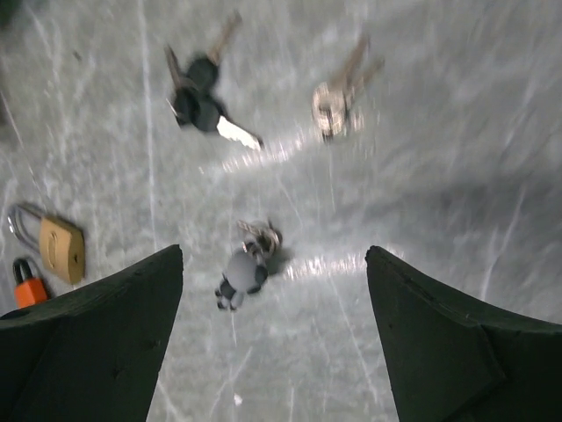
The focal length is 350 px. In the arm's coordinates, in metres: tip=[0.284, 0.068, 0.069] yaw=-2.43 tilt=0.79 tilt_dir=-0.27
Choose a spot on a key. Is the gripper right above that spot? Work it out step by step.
Key: at (209, 119)
Spot straight below the gripper: (330, 218)
Offset right in the picture ≈ -0.080 m
Offset up in the picture ≈ 0.057 m
Picture right, in the arm's axes = (cos(yaw), sin(yaw)) = (cos(-2.43), sin(-2.43)) = (-0.757, -0.653)
Picture up, in the arm's axes = (-sin(yaw), cos(yaw)) = (0.653, -0.757)
Move = offset right × picture right + offset up × picture up = -0.080 × (-0.757, -0.653) + 0.057 × (0.653, -0.757) = (0.098, 0.009) m
Goal = tip + move = (0.284, 0.068) + (0.098, 0.009) = (0.382, 0.077) m
Distance to move = √(0.098² + 0.009²) = 0.098 m
Lined up (within 0.02 m)? 0.098 ≥ 0.02, so no
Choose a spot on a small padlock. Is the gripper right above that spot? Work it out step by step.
Small padlock: at (59, 243)
Spot straight below the gripper: (330, 218)
Offset right in the picture ≈ -0.256 m
Offset up in the picture ≈ -0.052 m
Picture right, in the arm's axes = (cos(yaw), sin(yaw)) = (cos(-2.43), sin(-2.43)) = (-0.757, -0.653)
Picture up, in the arm's axes = (-sin(yaw), cos(yaw)) = (0.653, -0.757)
Move = offset right × picture right + offset up × picture up = -0.256 × (-0.757, -0.653) + (-0.052) × (0.653, -0.757) = (0.160, 0.207) m
Goal = tip + move = (0.284, 0.068) + (0.160, 0.207) = (0.444, 0.275) m
Distance to move = √(0.160² + 0.207²) = 0.262 m
Lined up (within 0.02 m)? 0.262 ≥ 0.02, so no
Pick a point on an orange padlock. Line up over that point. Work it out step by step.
Orange padlock: at (30, 292)
Spot straight below the gripper: (330, 218)
Offset right in the picture ≈ -0.325 m
Offset up in the picture ≈ -0.116 m
Picture right, in the arm's axes = (cos(yaw), sin(yaw)) = (cos(-2.43), sin(-2.43)) = (-0.757, -0.653)
Picture up, in the arm's axes = (-sin(yaw), cos(yaw)) = (0.653, -0.757)
Move = offset right × picture right + offset up × picture up = -0.325 × (-0.757, -0.653) + (-0.116) × (0.653, -0.757) = (0.170, 0.300) m
Goal = tip + move = (0.284, 0.068) + (0.170, 0.300) = (0.454, 0.368) m
Distance to move = √(0.170² + 0.300²) = 0.345 m
Lined up before the move (within 0.02 m)? 0.345 ≥ 0.02, so no
